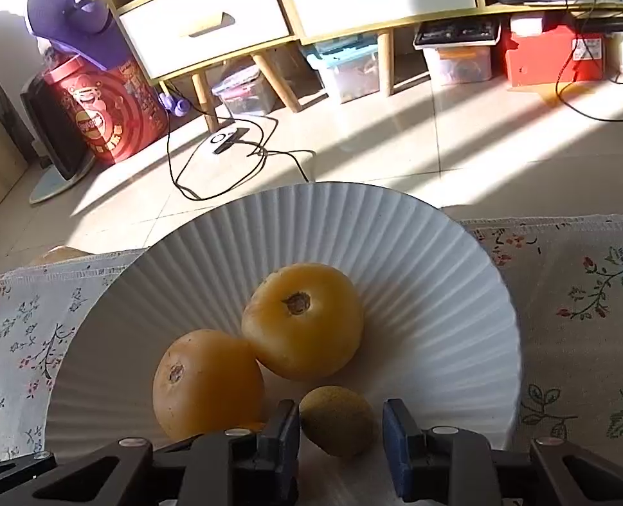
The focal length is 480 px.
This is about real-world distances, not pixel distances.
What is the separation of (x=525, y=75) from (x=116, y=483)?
3.486ft

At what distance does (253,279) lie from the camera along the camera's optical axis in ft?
0.791

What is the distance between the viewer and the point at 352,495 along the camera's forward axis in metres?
0.149

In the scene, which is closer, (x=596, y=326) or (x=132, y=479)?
(x=132, y=479)

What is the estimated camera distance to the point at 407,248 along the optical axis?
20.7cm

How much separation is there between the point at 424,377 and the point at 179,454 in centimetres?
10.8

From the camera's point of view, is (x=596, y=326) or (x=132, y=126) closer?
(x=596, y=326)

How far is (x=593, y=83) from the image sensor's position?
871 millimetres

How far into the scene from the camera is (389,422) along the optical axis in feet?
0.382

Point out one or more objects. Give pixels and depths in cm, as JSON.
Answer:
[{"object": "small brownish-green fruit", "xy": [337, 420], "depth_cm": 14.1}, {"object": "white plate", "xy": [407, 249], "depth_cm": 20.7}]

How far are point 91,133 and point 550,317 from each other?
1317mm

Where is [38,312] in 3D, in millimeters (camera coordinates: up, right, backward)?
(-40, -206, -316)

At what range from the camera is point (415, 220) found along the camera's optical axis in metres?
0.209

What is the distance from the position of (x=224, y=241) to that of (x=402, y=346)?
0.113 m

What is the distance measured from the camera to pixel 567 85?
0.889 m

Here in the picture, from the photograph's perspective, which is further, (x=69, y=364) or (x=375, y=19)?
(x=375, y=19)

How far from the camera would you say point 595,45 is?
0.819m

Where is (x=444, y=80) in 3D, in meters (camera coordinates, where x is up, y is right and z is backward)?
(0.392, 0.292, -0.999)
